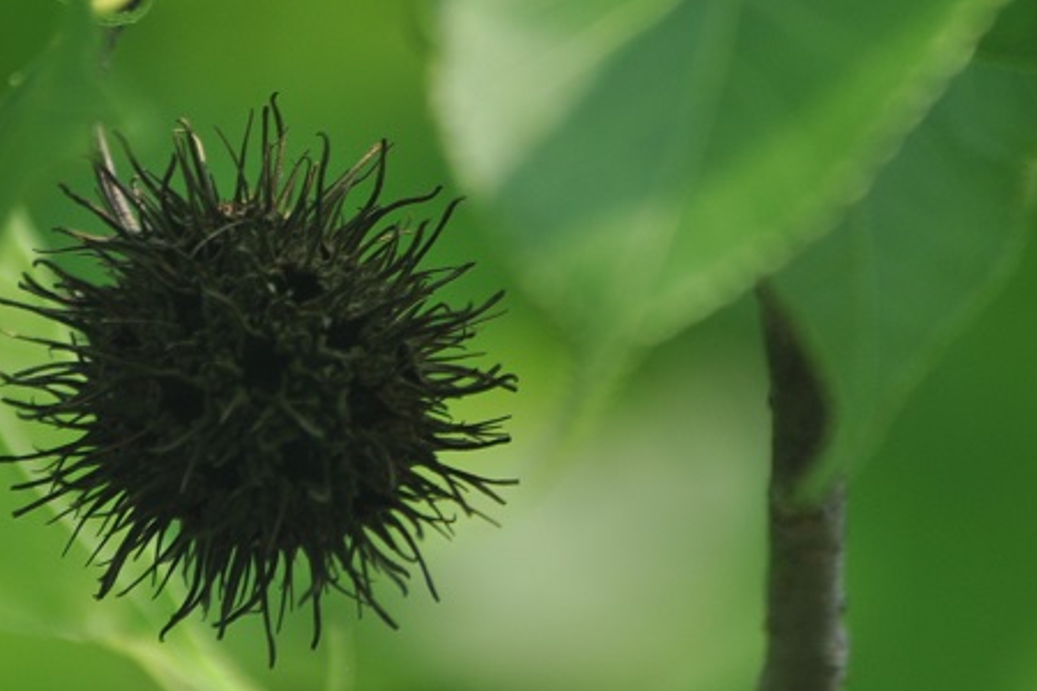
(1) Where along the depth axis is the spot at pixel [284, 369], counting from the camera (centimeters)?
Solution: ~26.6 centimetres
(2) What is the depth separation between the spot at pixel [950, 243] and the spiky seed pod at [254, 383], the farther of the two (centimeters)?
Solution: ~5.9 centimetres
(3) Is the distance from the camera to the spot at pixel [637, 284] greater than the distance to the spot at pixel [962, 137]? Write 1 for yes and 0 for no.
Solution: 0
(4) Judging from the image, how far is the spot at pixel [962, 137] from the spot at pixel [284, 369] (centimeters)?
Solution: ~6.8 centimetres
